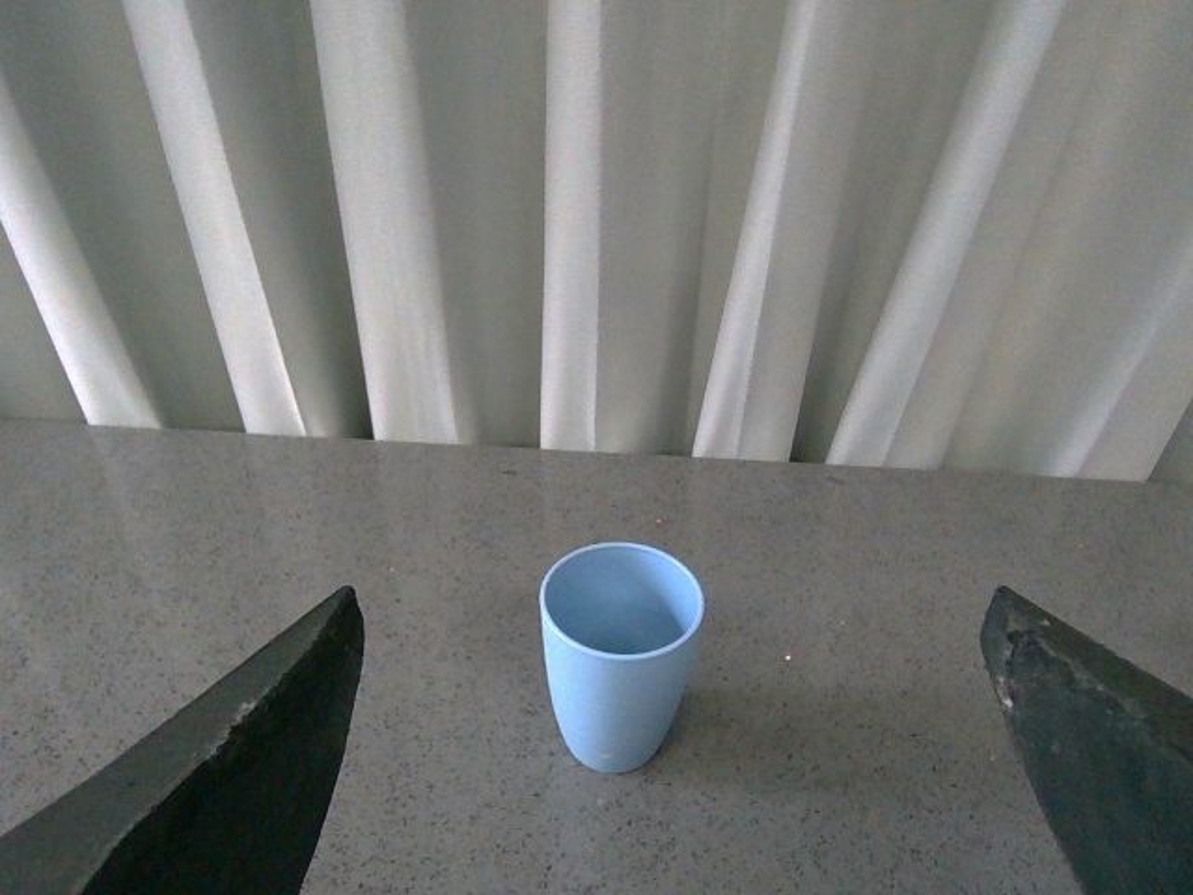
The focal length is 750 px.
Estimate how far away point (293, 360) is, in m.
0.628
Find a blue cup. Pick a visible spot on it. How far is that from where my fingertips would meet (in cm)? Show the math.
Where the fingertips would meet: pixel (660, 615), depth: about 10.2 cm
Blue cup: pixel (619, 605), depth: about 40.3 cm
Ahead = object depth - fingertip depth = 40.3 - 10.2 = 30.1 cm
Right of the fingertips: about 0.4 cm
Down from the fingertips: about 5.8 cm
Distance = sqrt(ahead^2 + right^2 + down^2) = sqrt(30.1^2 + 0.4^2 + 5.8^2) = 30.7 cm
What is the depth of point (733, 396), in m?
0.615
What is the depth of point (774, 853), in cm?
35.6
